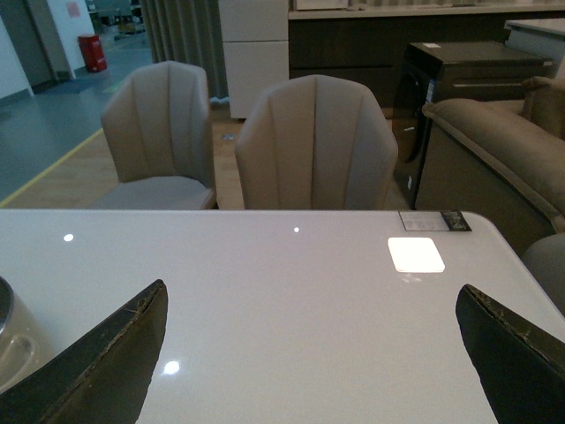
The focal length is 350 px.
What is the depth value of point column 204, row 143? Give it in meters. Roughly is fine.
1.28 m from the camera.

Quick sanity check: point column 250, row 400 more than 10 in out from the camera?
Yes.

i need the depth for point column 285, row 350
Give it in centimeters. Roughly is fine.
Maybe 50 cm.

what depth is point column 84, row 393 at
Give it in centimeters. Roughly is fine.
Point column 84, row 393 sits about 6 cm away.

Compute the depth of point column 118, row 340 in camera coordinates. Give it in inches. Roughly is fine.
I'd estimate 3 in.

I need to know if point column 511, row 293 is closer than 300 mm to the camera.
No.

